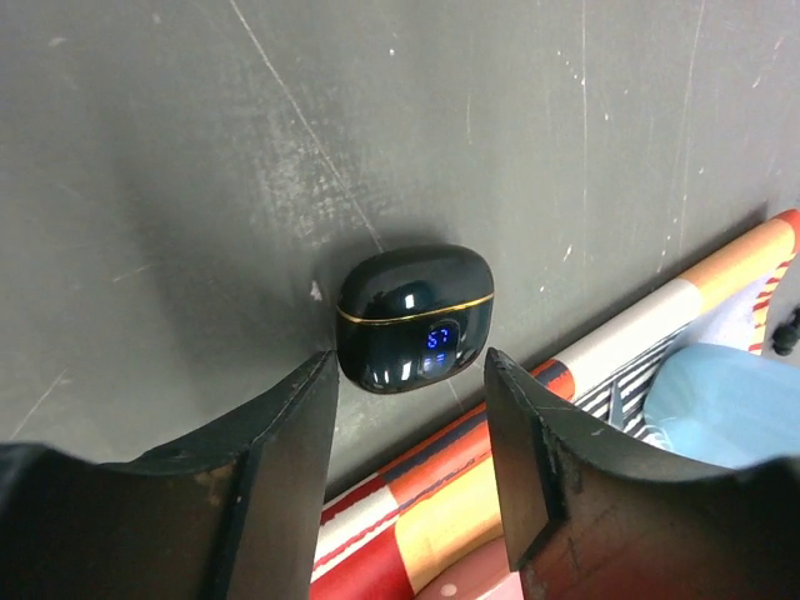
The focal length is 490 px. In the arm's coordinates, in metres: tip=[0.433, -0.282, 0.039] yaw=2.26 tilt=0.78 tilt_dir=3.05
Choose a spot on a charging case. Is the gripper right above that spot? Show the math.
Charging case: at (413, 319)
Going straight down, the gripper lands at: (409, 363)
Offset right in the picture ≈ -0.002 m
Offset up in the picture ≈ 0.018 m
Picture right, in the arm's axes = (cos(yaw), sin(yaw)) = (cos(2.26), sin(2.26)) = (-0.636, 0.772)
Picture up, in the arm's axes = (-sin(yaw), cos(yaw)) = (-0.772, -0.636)
Move = offset right × picture right + offset up × picture up = -0.002 × (-0.636, 0.772) + 0.018 × (-0.772, -0.636) = (-0.013, -0.013) m
Target = tip + move = (0.433, -0.282) + (-0.013, -0.013) = (0.420, -0.295) m
Distance to move = √((-0.013)² + (-0.013)²) = 0.018 m
Lined up (within 0.02 m)? 0.018 < 0.02, so yes
